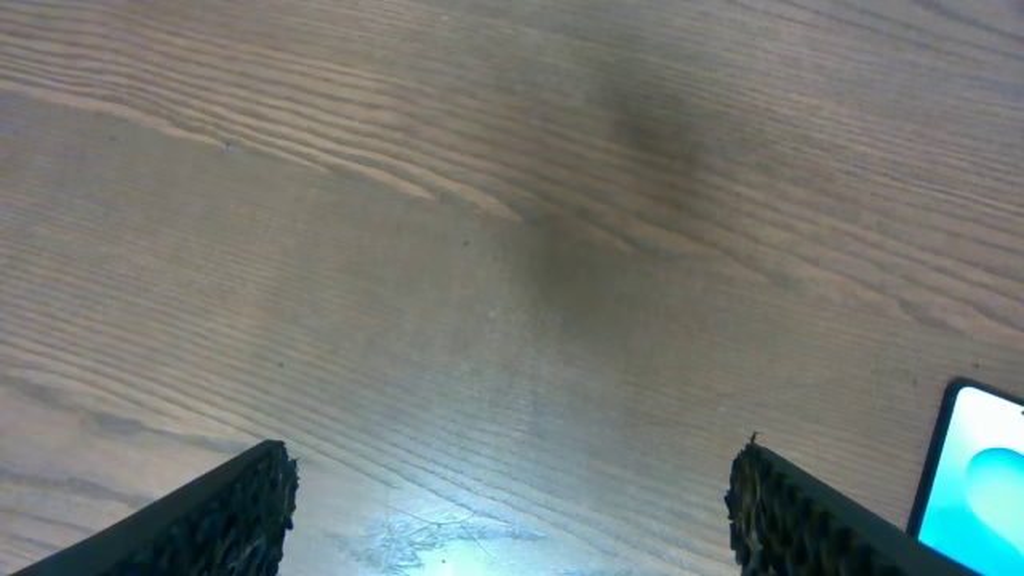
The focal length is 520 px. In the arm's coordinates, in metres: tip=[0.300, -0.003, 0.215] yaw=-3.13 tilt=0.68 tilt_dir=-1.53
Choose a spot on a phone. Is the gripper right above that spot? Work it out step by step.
Phone: at (968, 503)
Going straight down, the gripper lands at: (521, 426)
Offset right in the image ≈ 0.251 m
Offset up in the image ≈ -0.040 m
Image right, in the arm's axes = (cos(yaw), sin(yaw)) = (cos(-3.13), sin(-3.13)) = (-1.000, -0.012)
Image up, in the arm's axes = (-sin(yaw), cos(yaw)) = (0.012, -1.000)
Move = offset right * image right + offset up * image up = 0.251 * (-1.000, -0.012) + (-0.040) * (0.012, -1.000) = (-0.251, 0.037) m
Goal = tip + move = (0.300, -0.003) + (-0.251, 0.037) = (0.049, 0.034) m
Distance to move = sqrt((-0.251)^2 + 0.037^2) = 0.254 m
Lined up (within 0.02 m)? 0.254 >= 0.02, so no
